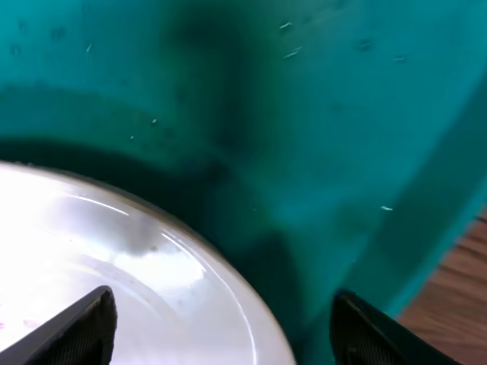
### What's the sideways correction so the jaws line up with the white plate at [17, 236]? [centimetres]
It's 6.6 centimetres to the left.

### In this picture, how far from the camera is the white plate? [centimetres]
10.6 centimetres from the camera.

